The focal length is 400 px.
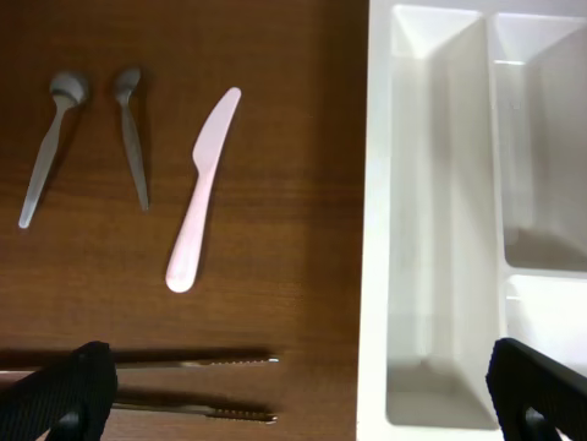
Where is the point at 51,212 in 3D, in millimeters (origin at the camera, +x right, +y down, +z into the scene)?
(-190, -6, 316)

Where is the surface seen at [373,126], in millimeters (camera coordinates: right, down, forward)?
(55, -64, 272)

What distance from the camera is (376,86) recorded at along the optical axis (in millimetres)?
280

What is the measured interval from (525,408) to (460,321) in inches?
7.96

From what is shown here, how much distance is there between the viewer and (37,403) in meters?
0.070

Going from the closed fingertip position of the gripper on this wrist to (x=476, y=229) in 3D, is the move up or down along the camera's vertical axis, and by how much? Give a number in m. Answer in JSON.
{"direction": "up", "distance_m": 0.028}

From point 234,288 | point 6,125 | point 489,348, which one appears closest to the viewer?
point 489,348

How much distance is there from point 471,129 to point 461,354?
168 millimetres

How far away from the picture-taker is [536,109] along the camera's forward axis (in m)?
0.321

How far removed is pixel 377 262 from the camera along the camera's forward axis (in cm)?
24.6

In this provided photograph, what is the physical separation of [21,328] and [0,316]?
0.019m

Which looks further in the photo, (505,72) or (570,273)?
(505,72)

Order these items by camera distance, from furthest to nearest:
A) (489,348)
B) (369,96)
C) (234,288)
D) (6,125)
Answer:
(6,125)
(234,288)
(369,96)
(489,348)

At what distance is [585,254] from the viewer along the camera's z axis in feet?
0.878

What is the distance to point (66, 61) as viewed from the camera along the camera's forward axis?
1.134ft

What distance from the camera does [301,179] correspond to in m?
0.321

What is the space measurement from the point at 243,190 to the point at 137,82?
132mm

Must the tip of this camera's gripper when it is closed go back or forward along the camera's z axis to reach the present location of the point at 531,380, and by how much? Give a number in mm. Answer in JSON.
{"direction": "back", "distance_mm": 18}

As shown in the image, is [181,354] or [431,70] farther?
[431,70]

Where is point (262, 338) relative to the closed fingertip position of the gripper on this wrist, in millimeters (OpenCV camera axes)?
(-24, 53, 199)

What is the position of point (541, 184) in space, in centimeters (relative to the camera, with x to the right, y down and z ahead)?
(19.8, -2.9, 31.0)

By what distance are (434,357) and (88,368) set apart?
0.849ft

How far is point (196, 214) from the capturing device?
31.1cm

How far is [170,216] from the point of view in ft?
1.034

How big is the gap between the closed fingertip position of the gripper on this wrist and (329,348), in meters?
0.208

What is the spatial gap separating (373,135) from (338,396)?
0.187 m

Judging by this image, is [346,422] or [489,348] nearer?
[489,348]
